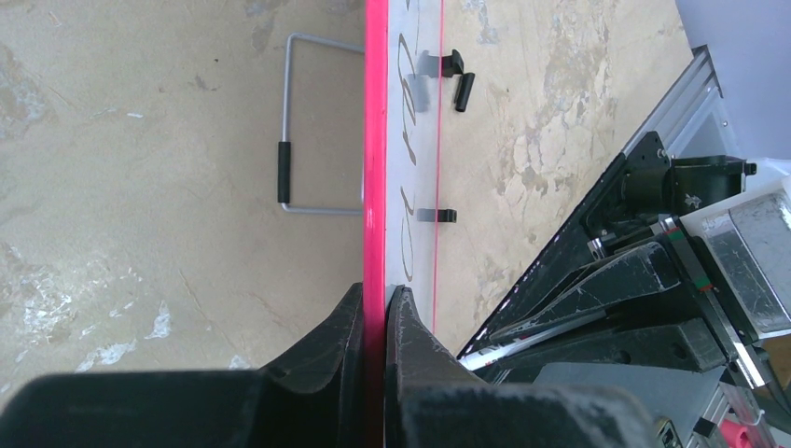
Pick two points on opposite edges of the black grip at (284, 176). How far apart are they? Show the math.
Real span ≈ 5.2 cm
Endpoints: (284, 142), (284, 203)
Span in pixels = 203 - 142 = 61 px
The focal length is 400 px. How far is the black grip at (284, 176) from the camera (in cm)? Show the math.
Depth = focal length × real span / span in pixels = 400 × 5.2 / 61 = 34.1 cm
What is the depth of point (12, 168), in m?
0.264
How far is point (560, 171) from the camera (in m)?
0.515
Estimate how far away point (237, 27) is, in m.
0.322
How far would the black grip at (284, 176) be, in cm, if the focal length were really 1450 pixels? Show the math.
Depth = focal length × real span / span in pixels = 1450 × 5.2 / 61 = 123.6 cm
